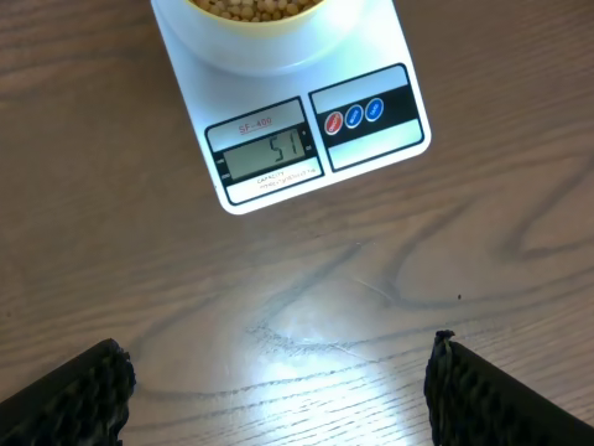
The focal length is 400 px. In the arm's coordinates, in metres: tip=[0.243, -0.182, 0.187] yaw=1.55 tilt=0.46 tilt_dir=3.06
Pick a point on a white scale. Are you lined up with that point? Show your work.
White scale: at (290, 136)
Where the gripper would land: (269, 270)
Offset right in the picture ≈ 0.013 m
Offset up in the picture ≈ 0.092 m
Picture right, in the arm's axes = (cos(yaw), sin(yaw)) = (cos(1.55), sin(1.55)) = (0.021, 1.000)
Picture up, in the arm's axes = (-sin(yaw), cos(yaw)) = (-1.000, 0.021)
Move = offset right * picture right + offset up * picture up = 0.013 * (0.021, 1.000) + 0.092 * (-1.000, 0.021) = (-0.092, 0.015) m
Target = tip + move = (0.243, -0.182) + (-0.092, 0.015) = (0.151, -0.167) m
Distance to move = sqrt((-0.092)^2 + 0.015^2) = 0.093 m
Lined up (within 0.02 m)? 0.093 >= 0.02, so no
